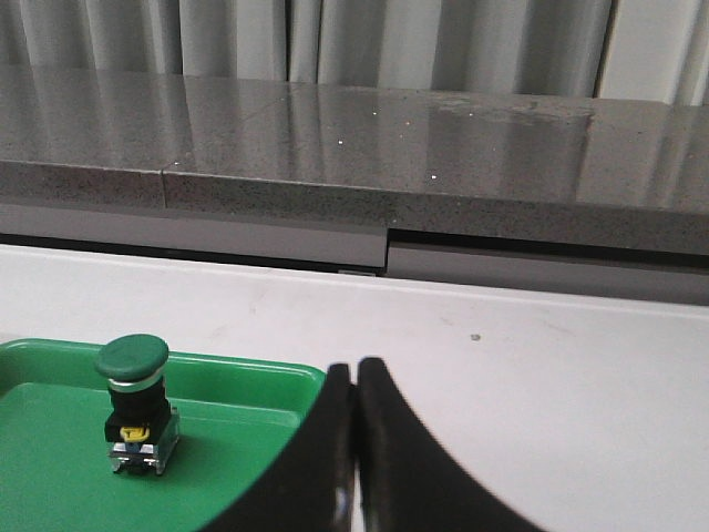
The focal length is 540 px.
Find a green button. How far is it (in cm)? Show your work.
Pixel: (134, 357)
Endpoints: (98, 357), (167, 357)
Size in pixels = 167 - 98 = 69 px
Real size ≈ 3.6 cm
Depth = focal length × real size / size in pixels = 540 × 3.6 / 69 = 28.2 cm
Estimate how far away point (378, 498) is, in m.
0.068
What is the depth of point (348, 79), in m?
1.021
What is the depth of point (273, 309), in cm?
49.7
